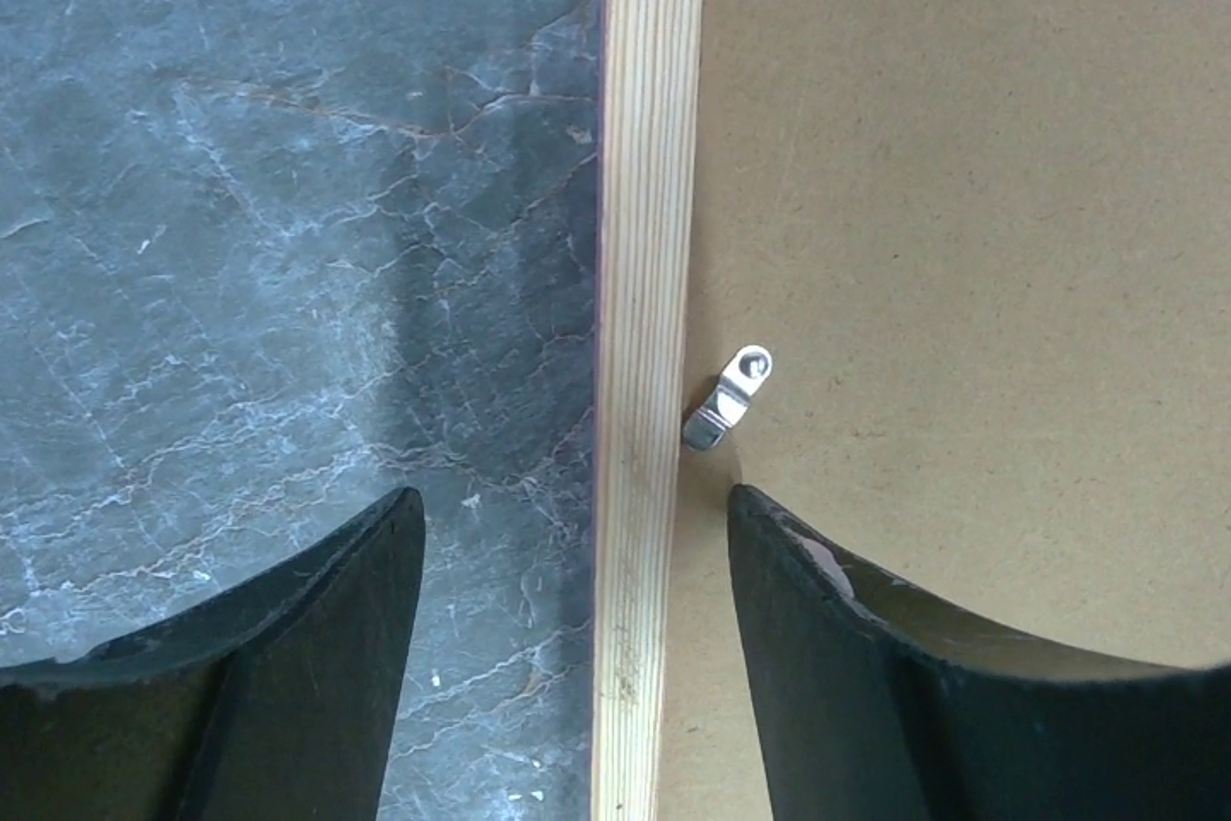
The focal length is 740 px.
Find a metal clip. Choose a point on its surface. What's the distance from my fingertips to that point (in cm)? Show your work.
Where the fingertips would meet: pixel (573, 505), depth ≈ 14.9 cm
Metal clip: pixel (725, 399), depth ≈ 15.4 cm
Forward = object depth - fingertip depth = 15.4 - 14.9 = 0.5 cm
Right of the fingertips ≈ 3.2 cm
Down from the fingertips ≈ -2.1 cm
Distance = sqrt(forward^2 + right^2 + down^2) = sqrt(0.5^2 + 3.2^2 + (-2.1)^2) = 3.9 cm
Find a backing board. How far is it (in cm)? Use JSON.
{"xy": [1009, 257], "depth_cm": 14.6}
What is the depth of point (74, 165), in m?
0.137
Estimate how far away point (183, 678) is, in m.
0.063
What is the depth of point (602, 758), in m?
0.178
